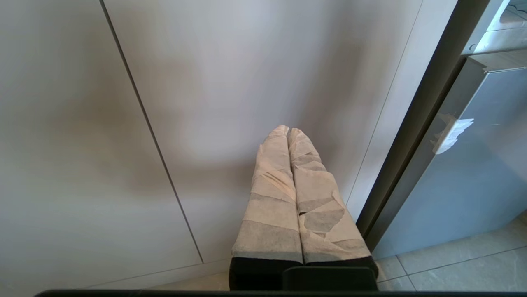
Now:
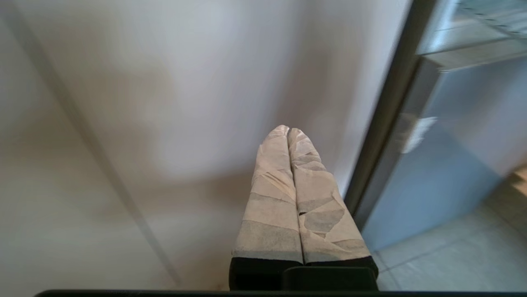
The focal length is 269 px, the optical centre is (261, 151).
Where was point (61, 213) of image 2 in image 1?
[109, 179]
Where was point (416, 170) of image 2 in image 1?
[447, 174]
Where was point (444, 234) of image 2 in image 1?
[471, 247]
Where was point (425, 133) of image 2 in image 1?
[460, 134]
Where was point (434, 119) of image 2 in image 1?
[470, 120]
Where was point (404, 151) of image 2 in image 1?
[437, 151]
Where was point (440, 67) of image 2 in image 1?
[485, 67]
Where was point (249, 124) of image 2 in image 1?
[286, 112]
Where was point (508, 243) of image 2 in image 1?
out of view
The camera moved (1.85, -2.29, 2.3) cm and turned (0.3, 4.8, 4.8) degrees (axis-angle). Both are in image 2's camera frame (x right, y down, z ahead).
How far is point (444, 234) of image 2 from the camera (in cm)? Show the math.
Same point in image 1: (471, 247)
Lens distortion: small
Without the rotation = (471, 247) rotated by (-0.3, -4.8, -4.8) degrees = (444, 227)
Parallax in y = 227 - 234 = -7 px, too small to triangulate
Depth by eye ≈ 107.4 cm
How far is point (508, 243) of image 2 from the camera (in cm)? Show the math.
Same point in image 1: out of view, so can't triangulate
Depth by eye ≈ 104.6 cm
